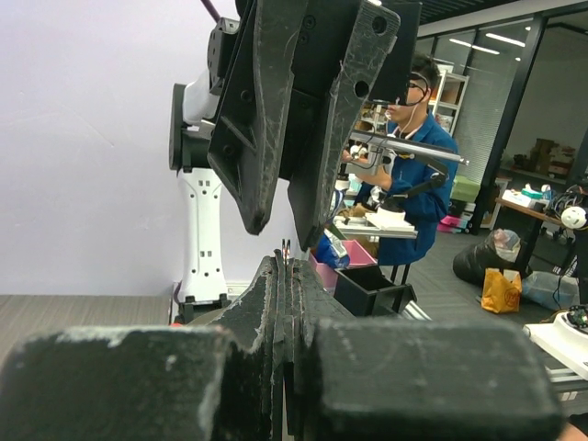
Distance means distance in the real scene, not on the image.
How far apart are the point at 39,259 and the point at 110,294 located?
0.501 ft

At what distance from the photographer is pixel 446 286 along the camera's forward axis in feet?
9.901

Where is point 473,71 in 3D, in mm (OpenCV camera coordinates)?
(2216, -1874, 4427)

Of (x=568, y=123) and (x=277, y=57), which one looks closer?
(x=277, y=57)

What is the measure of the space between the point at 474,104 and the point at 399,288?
4412 mm

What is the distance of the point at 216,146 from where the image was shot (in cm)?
19.1

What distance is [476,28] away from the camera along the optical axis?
4347 mm

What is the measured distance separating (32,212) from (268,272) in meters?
0.757

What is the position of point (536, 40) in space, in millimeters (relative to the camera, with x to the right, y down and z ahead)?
(2612, -1966, 3860)

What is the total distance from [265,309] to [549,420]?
67mm

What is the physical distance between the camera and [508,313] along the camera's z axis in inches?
106.99

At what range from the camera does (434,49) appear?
4778 millimetres

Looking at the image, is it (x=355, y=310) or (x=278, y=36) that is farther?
(x=355, y=310)

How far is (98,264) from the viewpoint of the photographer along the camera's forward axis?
754 millimetres

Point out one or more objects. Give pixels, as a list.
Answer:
- keyring (287, 249)

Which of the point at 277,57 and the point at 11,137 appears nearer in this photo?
the point at 277,57

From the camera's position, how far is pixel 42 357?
0.106ft

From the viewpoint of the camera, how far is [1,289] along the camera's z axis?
71.2cm
